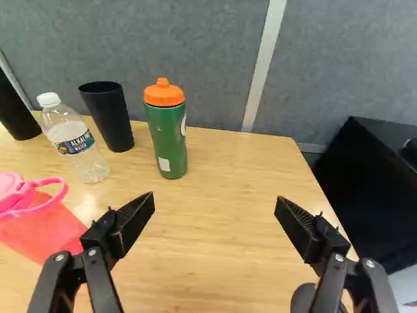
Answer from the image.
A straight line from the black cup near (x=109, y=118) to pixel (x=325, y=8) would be 0.60 m long.
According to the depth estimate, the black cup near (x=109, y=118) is 0.37 m from the camera.
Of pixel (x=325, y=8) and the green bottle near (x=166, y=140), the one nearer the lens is the green bottle near (x=166, y=140).
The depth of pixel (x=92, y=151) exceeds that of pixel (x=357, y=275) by 0.22 m.
